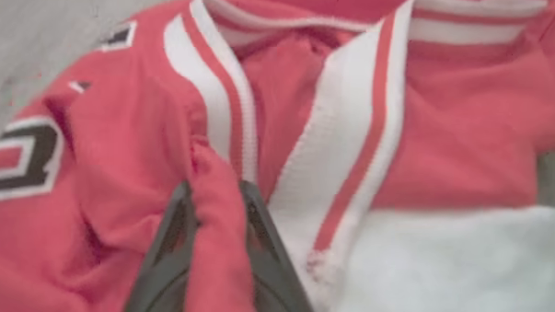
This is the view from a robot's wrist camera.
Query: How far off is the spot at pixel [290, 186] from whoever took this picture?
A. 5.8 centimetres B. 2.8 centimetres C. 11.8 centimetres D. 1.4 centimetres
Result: C
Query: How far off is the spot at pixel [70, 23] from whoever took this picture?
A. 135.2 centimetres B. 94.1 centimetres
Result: B
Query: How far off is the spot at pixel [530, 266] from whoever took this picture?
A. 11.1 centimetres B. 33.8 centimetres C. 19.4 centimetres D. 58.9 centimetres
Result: A
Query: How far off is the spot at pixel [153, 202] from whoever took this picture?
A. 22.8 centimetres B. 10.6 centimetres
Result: B
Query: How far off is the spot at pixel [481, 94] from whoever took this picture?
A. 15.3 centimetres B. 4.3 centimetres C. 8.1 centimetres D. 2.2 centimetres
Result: A
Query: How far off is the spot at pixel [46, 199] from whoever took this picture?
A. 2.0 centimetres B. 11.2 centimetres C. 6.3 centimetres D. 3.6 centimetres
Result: B
